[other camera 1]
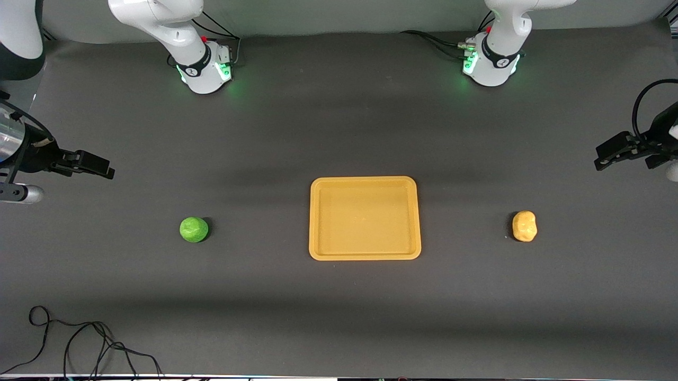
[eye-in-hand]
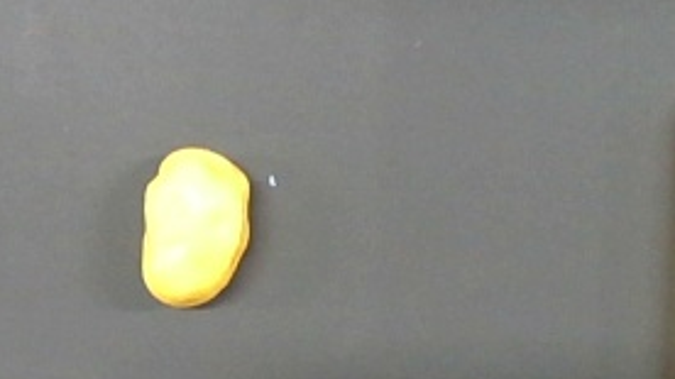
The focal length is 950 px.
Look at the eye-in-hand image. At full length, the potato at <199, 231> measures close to 9 cm.
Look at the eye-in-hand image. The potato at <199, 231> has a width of 6 cm.
